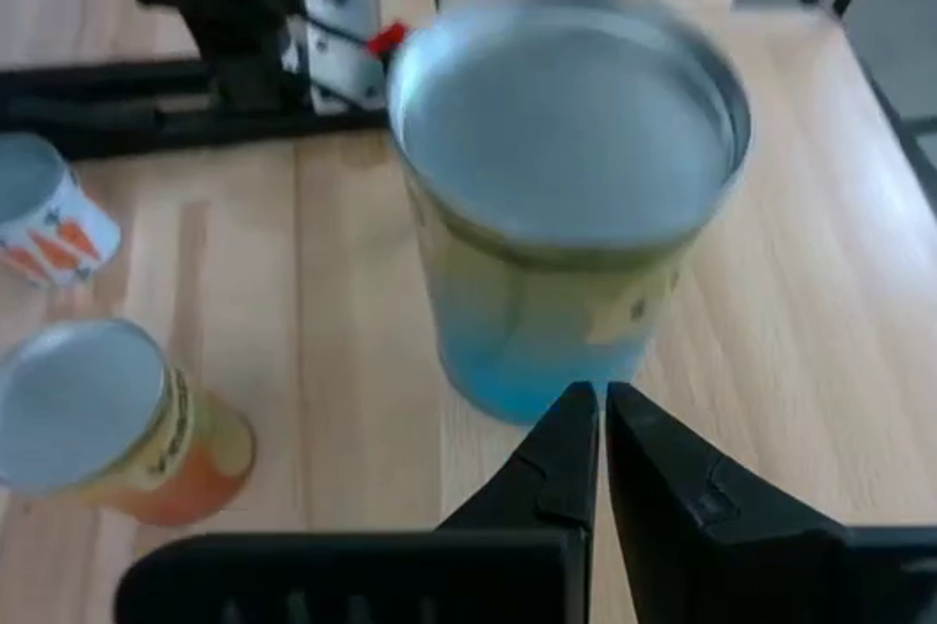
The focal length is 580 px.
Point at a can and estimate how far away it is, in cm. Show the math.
Pixel: (117, 435)
Endpoints: (101, 506), (143, 332)
Span in pixels = sqrt((143 - 101)^2 + (506 - 332)^2) = 179 px
Physical span ≈ 6.9 cm
Distance from the camera = focal length * physical span / span in pixels = 580 * 6.9 / 179 = 22.4 cm
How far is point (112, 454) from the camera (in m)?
0.208
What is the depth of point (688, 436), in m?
0.081
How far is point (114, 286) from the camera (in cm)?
34.4
